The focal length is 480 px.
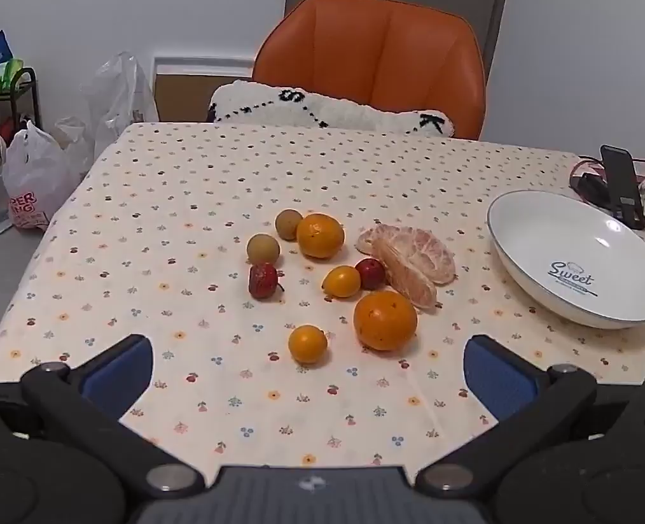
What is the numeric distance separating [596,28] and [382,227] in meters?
1.290

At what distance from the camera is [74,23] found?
147.3cm

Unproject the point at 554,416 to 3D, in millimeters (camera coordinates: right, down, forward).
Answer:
(41, 28, 75)

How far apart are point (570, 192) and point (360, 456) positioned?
509mm

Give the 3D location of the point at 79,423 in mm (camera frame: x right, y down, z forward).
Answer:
(-41, 28, 70)

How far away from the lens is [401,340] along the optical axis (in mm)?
314

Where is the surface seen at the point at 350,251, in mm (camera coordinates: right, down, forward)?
(24, -9, 419)

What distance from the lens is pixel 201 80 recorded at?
1.633m

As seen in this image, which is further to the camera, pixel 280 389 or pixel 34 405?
pixel 280 389

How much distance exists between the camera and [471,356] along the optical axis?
13.9cm

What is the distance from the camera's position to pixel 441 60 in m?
0.866

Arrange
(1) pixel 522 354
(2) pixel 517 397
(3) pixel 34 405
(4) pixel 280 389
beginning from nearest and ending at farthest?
(3) pixel 34 405
(2) pixel 517 397
(4) pixel 280 389
(1) pixel 522 354

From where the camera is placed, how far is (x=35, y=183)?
1.321m

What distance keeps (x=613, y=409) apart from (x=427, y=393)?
228 mm

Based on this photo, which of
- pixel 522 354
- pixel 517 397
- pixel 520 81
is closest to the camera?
pixel 517 397

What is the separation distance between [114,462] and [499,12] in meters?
2.079

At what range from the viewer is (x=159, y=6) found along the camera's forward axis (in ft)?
4.942

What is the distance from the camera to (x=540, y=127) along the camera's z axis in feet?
4.973

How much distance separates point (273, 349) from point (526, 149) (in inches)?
22.59

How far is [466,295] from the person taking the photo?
388 millimetres

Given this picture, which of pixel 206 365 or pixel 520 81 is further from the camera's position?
pixel 520 81

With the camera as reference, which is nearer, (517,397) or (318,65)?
(517,397)

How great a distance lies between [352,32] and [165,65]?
40.53 inches
